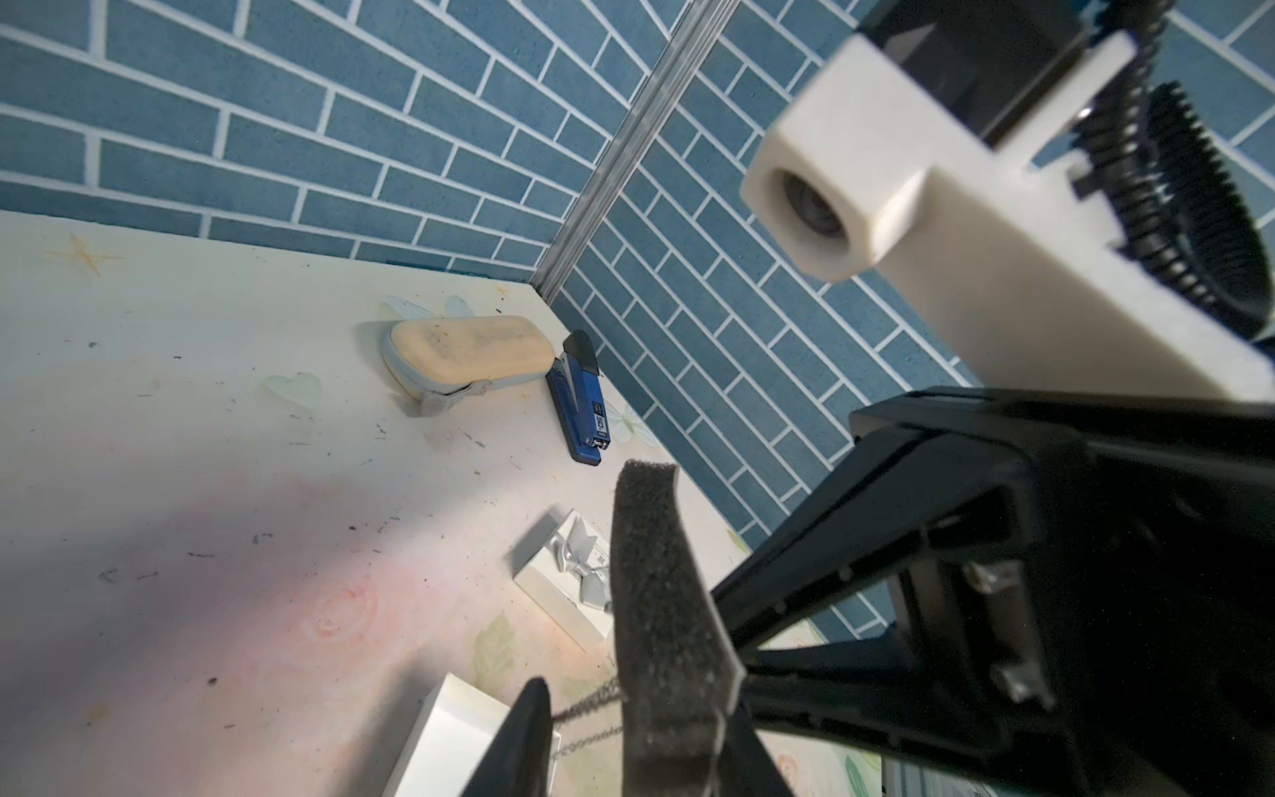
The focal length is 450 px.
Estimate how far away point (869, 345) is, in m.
0.534
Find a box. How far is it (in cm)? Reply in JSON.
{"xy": [551, 585], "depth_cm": 31.3}
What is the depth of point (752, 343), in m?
0.598
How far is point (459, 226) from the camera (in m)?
0.546
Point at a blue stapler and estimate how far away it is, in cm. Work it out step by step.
Position in the image: (573, 374)
Endpoints: (566, 338), (587, 463)
Size in pixels = sqrt((587 - 566)^2 + (463 - 338)^2) = 127 px
Actual size ≈ 14.7 cm
Distance = focal length * actual size / size in pixels = 450 * 14.7 / 127 = 52.1 cm
